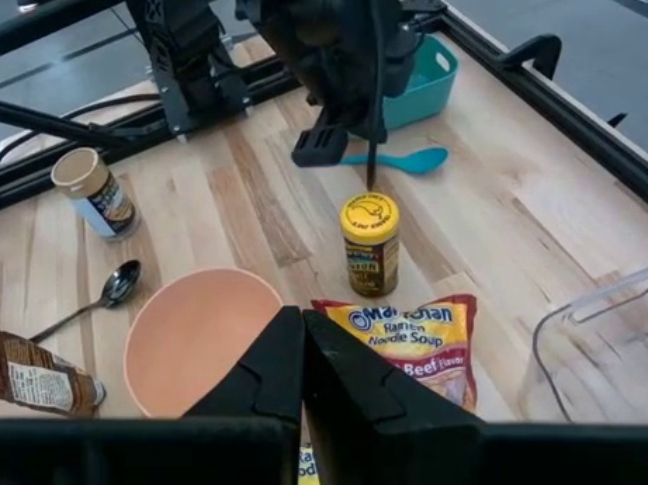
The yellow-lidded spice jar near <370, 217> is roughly 4.5 cm across.
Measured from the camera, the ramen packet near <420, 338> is 36.1 cm away.
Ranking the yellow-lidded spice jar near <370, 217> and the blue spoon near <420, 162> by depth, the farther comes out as the blue spoon.
